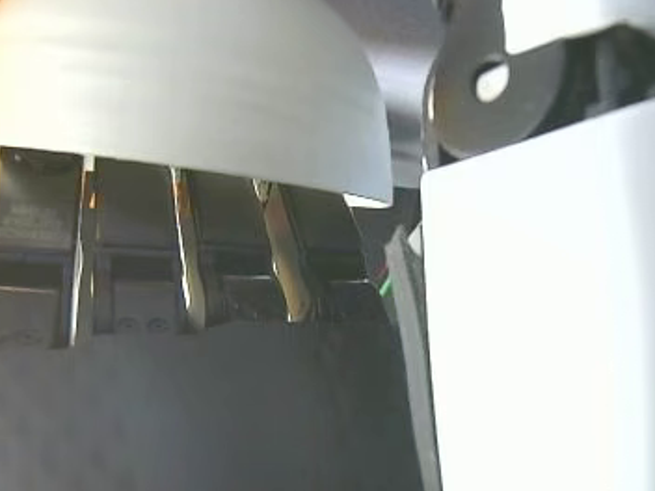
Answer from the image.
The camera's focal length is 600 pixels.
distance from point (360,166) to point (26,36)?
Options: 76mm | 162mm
76mm
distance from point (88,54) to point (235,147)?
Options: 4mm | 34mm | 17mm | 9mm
34mm
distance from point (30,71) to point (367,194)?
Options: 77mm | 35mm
77mm
